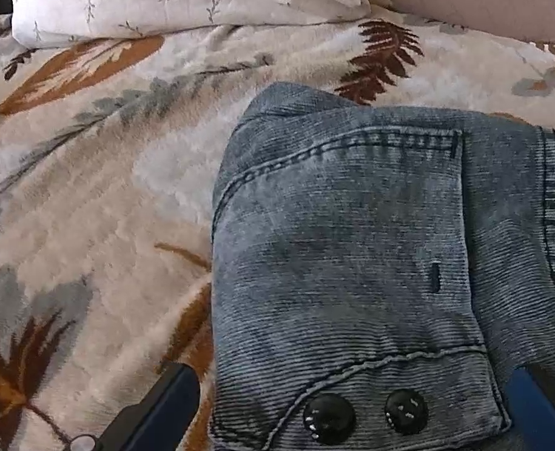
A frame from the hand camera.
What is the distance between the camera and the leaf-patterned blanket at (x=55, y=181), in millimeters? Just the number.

197

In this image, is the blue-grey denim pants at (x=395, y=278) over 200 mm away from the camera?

no

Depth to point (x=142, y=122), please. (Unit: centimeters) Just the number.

21.8

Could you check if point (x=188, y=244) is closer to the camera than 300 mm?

yes

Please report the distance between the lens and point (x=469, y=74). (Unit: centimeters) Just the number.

27.7

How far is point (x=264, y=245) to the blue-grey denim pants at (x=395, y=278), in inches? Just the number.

1.7

